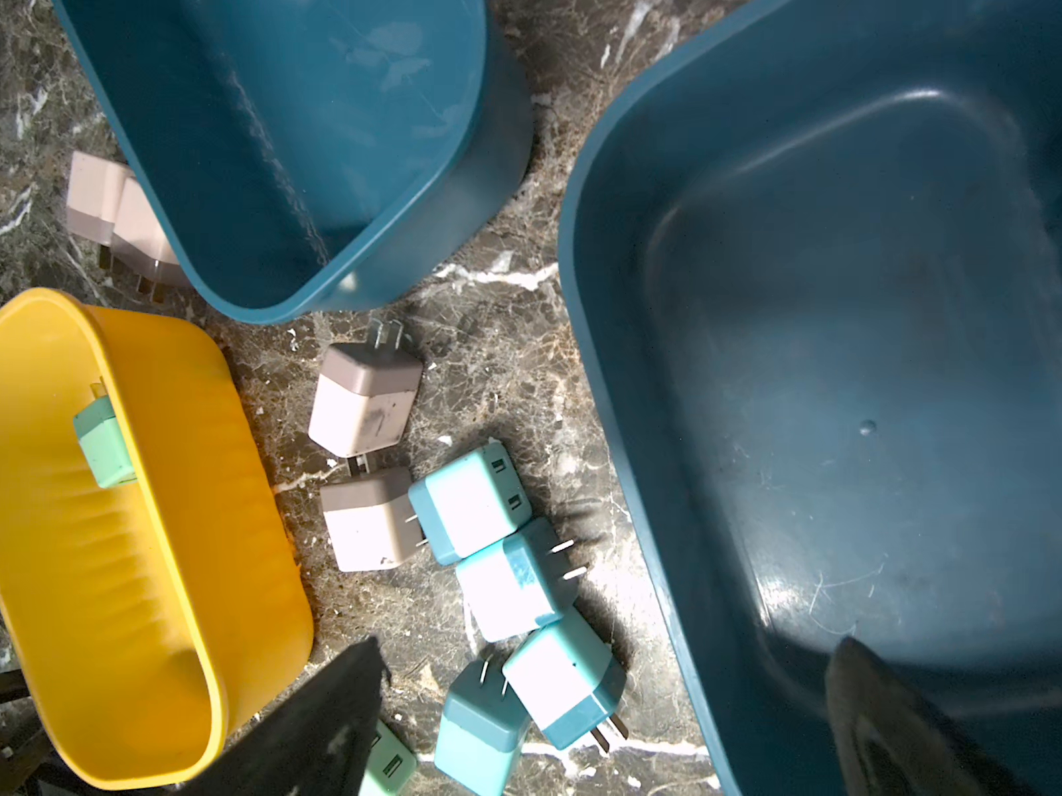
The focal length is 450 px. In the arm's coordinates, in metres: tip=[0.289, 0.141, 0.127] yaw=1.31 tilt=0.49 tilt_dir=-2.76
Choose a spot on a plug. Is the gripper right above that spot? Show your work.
Plug: pixel (566, 675)
Going straight down, the gripper lands at: (647, 566)
Offset right in the image: about -0.044 m
Offset up in the image: about -0.071 m
Image right, in the arm's axes = (cos(yaw), sin(yaw)) = (cos(1.31), sin(1.31)) = (0.258, 0.966)
Image up, in the arm's axes = (-sin(yaw), cos(yaw)) = (-0.966, 0.258)
Move = offset right * image right + offset up * image up = -0.044 * (0.258, 0.966) + (-0.071) * (-0.966, 0.258) = (0.057, -0.061) m
Target = tip + move = (0.289, 0.141) + (0.057, -0.061) = (0.346, 0.080) m
Length of the move = sqrt(0.057^2 + (-0.061)^2) = 0.083 m
Lined up (within 0.02 m)? 0.083 >= 0.02, so no
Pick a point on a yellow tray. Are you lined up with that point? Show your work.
Yellow tray: pixel (150, 590)
Going straight down, the gripper lands at: (647, 566)
Offset right in the image: about -0.363 m
Offset up in the image: about -0.089 m
Image right, in the arm's axes = (cos(yaw), sin(yaw)) = (cos(1.31), sin(1.31)) = (0.258, 0.966)
Image up, in the arm's axes = (-sin(yaw), cos(yaw)) = (-0.966, 0.258)
Move = offset right * image right + offset up * image up = -0.363 * (0.258, 0.966) + (-0.089) * (-0.966, 0.258) = (-0.008, -0.374) m
Target = tip + move = (0.289, 0.141) + (-0.008, -0.374) = (0.281, -0.233) m
Length of the move = sqrt((-0.008)^2 + (-0.374)^2) = 0.374 m
Lined up (within 0.02 m)? 0.374 >= 0.02, so no
